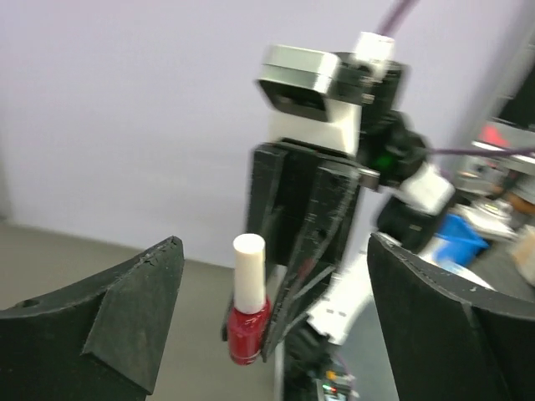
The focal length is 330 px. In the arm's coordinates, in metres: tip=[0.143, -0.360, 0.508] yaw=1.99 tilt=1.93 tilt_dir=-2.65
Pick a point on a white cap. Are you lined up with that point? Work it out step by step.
White cap: pixel (249, 246)
Where the gripper would land if lowered straight down: (260, 299)
Error right in the image ≈ -0.011 m
Error up in the image ≈ 0.005 m
Image right, in the arm's axes = (cos(yaw), sin(yaw)) = (cos(1.99), sin(1.99)) = (-0.407, 0.913)
Image up, in the arm's axes = (-sin(yaw), cos(yaw)) = (-0.913, -0.407)
Move = error right * image right + error up * image up = -0.011 * (-0.407, 0.913) + 0.005 * (-0.913, -0.407) = (0.000, -0.012) m
New position = tip + move = (0.143, -0.360) + (0.000, -0.012) = (0.143, -0.372) m
Length of the move = sqrt(0.000^2 + (-0.012)^2) = 0.012 m
Lined up (within 0.02 m)? 0.012 < 0.02, so yes
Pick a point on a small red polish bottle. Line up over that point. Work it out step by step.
Small red polish bottle: pixel (249, 313)
Where the gripper would land if lowered straight down: (260, 299)
Error right in the image ≈ -0.003 m
Error up in the image ≈ 0.005 m, after correcting for the viewing angle (in raw pixels, the point is below the landing spot)
Image right, in the arm's axes = (cos(yaw), sin(yaw)) = (cos(1.99), sin(1.99)) = (-0.407, 0.913)
Image up, in the arm's axes = (-sin(yaw), cos(yaw)) = (-0.913, -0.407)
Move = error right * image right + error up * image up = -0.003 * (-0.407, 0.913) + 0.005 * (-0.913, -0.407) = (-0.003, -0.005) m
New position = tip + move = (0.143, -0.360) + (-0.003, -0.005) = (0.140, -0.365) m
Length of the move = sqrt((-0.003)^2 + (-0.005)^2) = 0.006 m
Lined up before the move (within 0.02 m)? 0.006 < 0.02, so yes
